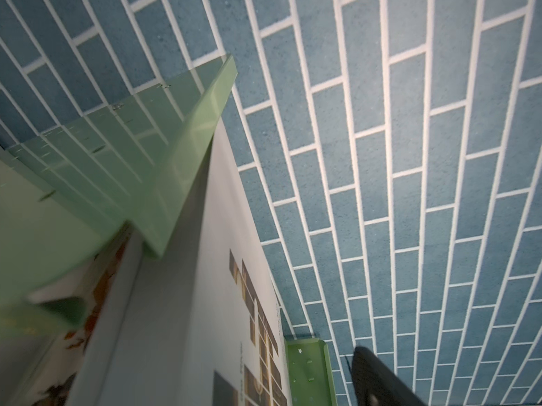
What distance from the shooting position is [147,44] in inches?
10.41

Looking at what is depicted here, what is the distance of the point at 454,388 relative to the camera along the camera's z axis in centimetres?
56.7

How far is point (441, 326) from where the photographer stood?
1.499 ft

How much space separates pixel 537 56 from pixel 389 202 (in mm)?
183

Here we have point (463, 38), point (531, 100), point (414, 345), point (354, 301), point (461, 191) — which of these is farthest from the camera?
point (414, 345)

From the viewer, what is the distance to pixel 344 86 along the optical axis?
275 mm

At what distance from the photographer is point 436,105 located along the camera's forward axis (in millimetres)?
281

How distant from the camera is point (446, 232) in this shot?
0.358 m

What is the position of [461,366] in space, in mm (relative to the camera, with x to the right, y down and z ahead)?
(427, 344, 518)

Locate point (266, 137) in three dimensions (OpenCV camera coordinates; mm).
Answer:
(-7, -76, 305)

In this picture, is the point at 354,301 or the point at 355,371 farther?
the point at 354,301

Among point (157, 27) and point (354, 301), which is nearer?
point (157, 27)

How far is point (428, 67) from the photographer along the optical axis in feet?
0.867

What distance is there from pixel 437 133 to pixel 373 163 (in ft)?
0.241

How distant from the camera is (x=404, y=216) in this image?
350 millimetres

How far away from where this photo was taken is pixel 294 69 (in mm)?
269

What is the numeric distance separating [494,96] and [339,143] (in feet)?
0.528

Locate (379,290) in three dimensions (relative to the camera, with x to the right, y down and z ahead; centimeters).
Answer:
(19.5, 15.1, 42.3)

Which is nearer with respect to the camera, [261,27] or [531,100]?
[261,27]

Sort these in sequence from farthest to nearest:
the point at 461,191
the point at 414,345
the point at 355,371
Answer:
1. the point at 414,345
2. the point at 461,191
3. the point at 355,371

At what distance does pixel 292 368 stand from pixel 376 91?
0.460 meters

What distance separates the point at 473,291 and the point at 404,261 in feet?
0.459

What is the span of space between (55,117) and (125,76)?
0.124m
